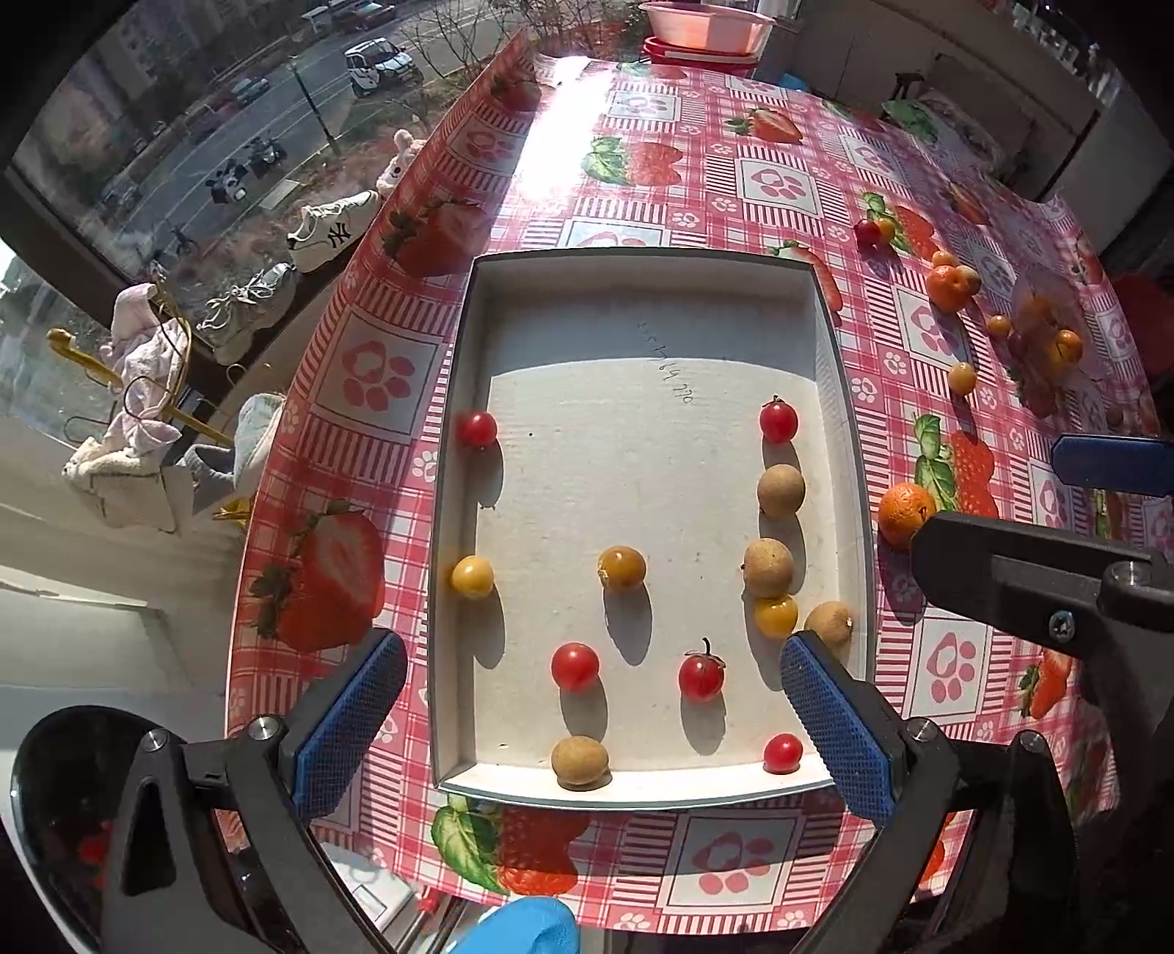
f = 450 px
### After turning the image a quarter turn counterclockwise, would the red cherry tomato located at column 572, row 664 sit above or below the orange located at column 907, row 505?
Below.

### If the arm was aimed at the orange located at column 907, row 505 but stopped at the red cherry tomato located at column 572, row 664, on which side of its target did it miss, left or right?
Left.

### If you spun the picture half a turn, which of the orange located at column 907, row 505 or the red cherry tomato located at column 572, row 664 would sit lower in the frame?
The orange.

